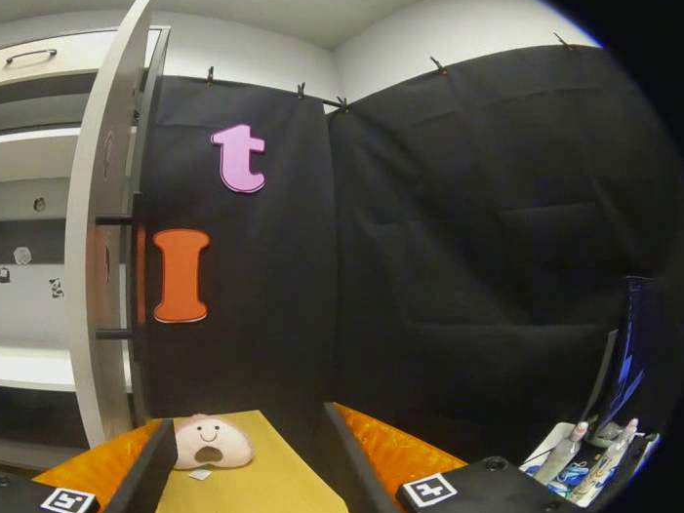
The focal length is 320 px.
Operator: The spot at pixel <468, 404> is how far from the camera, in centimeters?
Robot: 79.9 centimetres
Operator: I want to know how far the spot at pixel <278, 327> is from the camera. I need it in centimeters.
Robot: 107.1 centimetres
Operator: Based on this photo, what's the distance between the spot at pixel <303, 210> and the spot at pixel <468, 404>, in centimeters?
Robot: 95.0 centimetres
Operator: What distance is the spot at pixel <202, 457> from the camera at, in centimeters?
Robot: 55.1 centimetres
